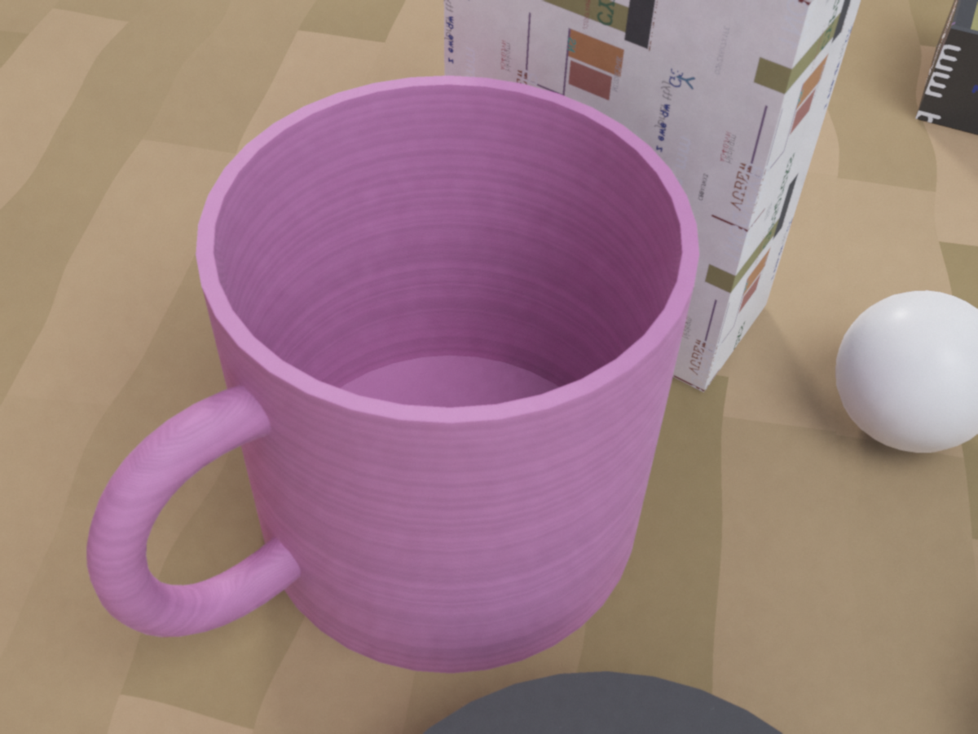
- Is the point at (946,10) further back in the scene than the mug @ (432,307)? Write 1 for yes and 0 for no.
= 1
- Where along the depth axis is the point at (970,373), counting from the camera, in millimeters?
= 257
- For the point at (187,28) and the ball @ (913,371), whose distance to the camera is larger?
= point at (187,28)
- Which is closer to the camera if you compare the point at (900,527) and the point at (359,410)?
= point at (359,410)
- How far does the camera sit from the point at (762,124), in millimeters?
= 231
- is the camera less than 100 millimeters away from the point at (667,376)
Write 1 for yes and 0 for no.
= 0
